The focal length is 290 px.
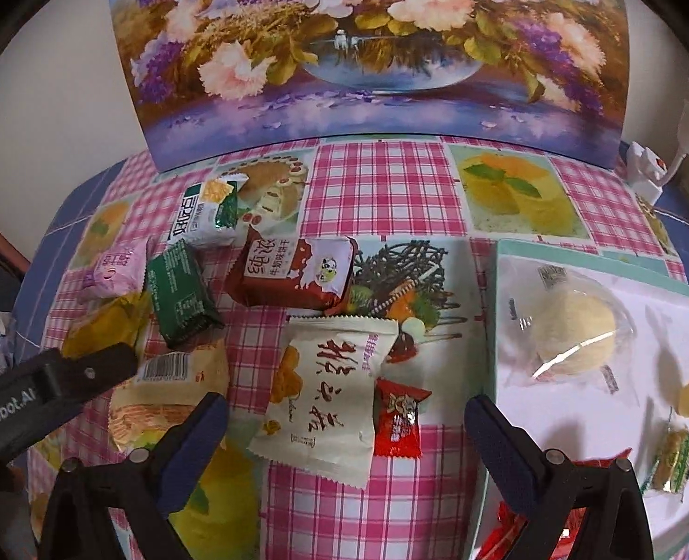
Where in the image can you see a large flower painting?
(371, 62)

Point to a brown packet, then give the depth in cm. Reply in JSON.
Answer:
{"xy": [292, 272], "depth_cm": 17.0}

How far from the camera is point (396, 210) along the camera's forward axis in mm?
216

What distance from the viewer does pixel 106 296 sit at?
202 millimetres

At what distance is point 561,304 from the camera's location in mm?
116

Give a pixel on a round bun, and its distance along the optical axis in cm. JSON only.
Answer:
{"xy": [572, 327], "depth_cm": 11.0}

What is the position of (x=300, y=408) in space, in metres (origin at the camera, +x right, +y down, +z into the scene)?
(-0.022, 0.064, 0.133)

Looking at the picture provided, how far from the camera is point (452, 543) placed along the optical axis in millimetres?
98

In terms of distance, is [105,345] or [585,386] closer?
[585,386]

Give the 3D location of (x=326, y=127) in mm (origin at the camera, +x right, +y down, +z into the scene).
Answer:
(-19, -164, 275)

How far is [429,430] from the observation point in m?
0.136

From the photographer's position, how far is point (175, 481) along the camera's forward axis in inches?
2.20

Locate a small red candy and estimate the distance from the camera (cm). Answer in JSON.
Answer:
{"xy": [397, 418], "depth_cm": 12.8}

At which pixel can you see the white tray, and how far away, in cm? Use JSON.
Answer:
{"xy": [537, 421], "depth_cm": 12.2}

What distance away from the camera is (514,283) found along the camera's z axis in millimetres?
141

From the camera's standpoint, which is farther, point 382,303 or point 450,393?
point 382,303

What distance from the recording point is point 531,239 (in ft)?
0.614

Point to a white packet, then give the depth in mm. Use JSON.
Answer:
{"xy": [326, 393], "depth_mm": 136}

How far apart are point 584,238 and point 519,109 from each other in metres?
0.149

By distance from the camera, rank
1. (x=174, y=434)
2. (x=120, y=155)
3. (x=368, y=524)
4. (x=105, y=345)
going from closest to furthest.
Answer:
(x=174, y=434) < (x=368, y=524) < (x=105, y=345) < (x=120, y=155)

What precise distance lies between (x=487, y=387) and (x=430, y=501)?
70 millimetres

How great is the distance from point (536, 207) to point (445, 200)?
3.35 inches

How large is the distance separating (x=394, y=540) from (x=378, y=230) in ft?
0.666
